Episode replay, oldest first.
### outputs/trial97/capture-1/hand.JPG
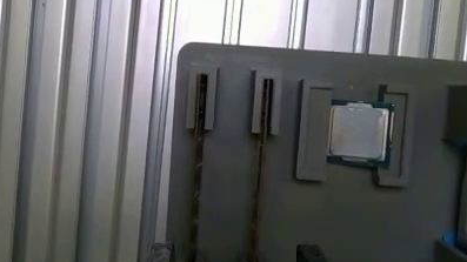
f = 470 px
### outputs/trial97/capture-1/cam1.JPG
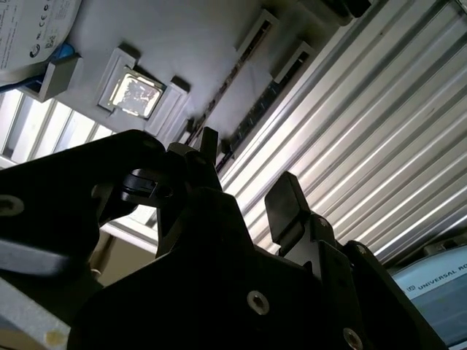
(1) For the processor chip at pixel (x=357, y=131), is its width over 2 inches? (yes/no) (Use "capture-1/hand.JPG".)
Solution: No
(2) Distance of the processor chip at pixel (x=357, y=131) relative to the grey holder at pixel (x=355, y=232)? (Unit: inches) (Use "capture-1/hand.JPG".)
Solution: 2.4 inches
